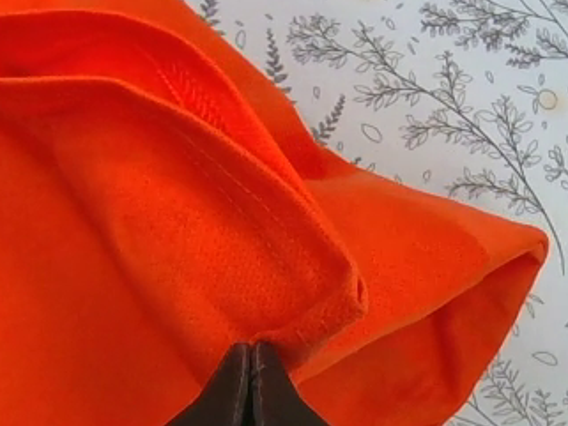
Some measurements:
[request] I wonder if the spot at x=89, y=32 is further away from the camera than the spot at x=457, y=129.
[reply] no
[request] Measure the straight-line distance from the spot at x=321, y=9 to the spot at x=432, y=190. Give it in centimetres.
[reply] 9.3
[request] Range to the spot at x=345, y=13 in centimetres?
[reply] 31.5
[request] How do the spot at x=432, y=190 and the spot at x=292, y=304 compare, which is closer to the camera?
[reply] spot at x=292, y=304
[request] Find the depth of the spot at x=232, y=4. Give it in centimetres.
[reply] 31.0
